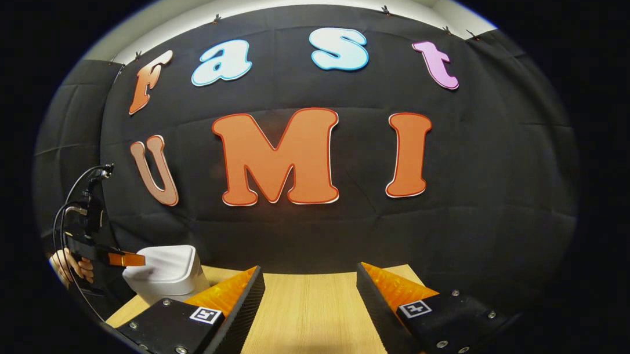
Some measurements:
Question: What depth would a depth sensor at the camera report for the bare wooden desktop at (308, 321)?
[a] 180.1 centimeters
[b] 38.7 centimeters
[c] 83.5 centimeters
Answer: b

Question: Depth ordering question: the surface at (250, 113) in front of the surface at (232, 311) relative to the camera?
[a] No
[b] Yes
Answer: a

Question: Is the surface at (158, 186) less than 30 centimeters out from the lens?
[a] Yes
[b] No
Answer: b

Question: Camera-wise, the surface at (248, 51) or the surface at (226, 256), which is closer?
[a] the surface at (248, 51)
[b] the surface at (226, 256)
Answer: a

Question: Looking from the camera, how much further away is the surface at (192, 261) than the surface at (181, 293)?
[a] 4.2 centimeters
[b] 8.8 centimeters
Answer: b

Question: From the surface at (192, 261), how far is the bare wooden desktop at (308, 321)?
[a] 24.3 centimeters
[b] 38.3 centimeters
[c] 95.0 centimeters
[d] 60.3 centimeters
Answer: b

